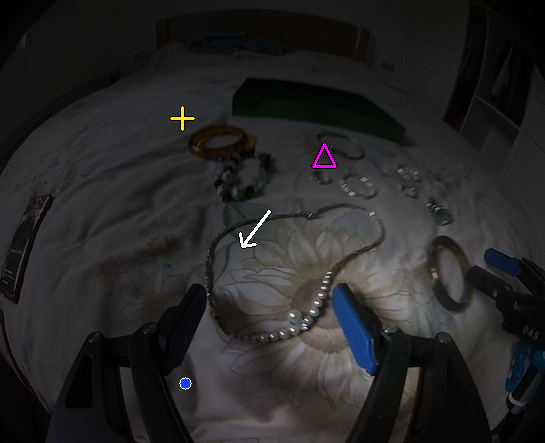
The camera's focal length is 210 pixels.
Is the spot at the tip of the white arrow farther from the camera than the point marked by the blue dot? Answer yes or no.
Yes.
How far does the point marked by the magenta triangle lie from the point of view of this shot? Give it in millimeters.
About 235 mm.
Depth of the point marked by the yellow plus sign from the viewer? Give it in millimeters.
About 285 mm.
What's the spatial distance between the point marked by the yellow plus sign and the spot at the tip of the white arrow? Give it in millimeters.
About 264 mm.
